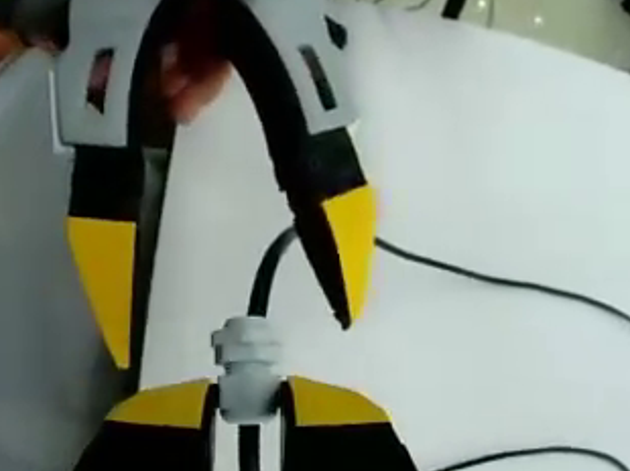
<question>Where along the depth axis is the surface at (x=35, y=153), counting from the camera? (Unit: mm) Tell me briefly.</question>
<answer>The surface at (x=35, y=153) is at a depth of 248 millimetres.</answer>
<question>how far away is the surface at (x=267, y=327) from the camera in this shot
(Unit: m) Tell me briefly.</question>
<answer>The camera sees the surface at (x=267, y=327) at a depth of 0.127 metres.</answer>
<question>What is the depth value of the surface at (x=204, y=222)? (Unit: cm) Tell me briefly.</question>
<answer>The range from the camera to the surface at (x=204, y=222) is 36.3 centimetres.</answer>
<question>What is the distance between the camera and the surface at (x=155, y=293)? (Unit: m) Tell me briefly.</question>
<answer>The camera sees the surface at (x=155, y=293) at a depth of 0.330 metres.</answer>
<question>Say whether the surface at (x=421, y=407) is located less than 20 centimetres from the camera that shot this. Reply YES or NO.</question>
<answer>NO</answer>
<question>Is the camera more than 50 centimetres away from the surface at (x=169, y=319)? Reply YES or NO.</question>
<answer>NO</answer>
